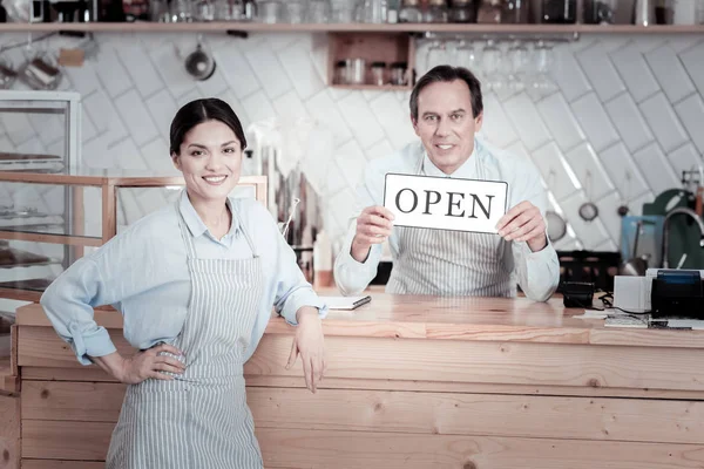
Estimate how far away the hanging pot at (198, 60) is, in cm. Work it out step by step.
Edge pixels: (189, 54), (213, 75)
True span ~ 16.6 cm
Span in the image = sqrt((213 - 189)**2 + (75 - 54)**2) = 32 px
Focal length ~ 980 px
Distance = focal length * true span / span in the image = 980 * 16.6 / 32 = 508.4 cm
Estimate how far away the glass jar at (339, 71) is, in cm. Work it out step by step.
Edge pixels: (339, 59), (340, 84)
True span ~ 12.6 cm
Span in the image = sqrt((340 - 339)**2 + (84 - 59)**2) = 25 px
Distance = focal length * true span / span in the image = 980 * 12.6 / 25 = 493.9 cm
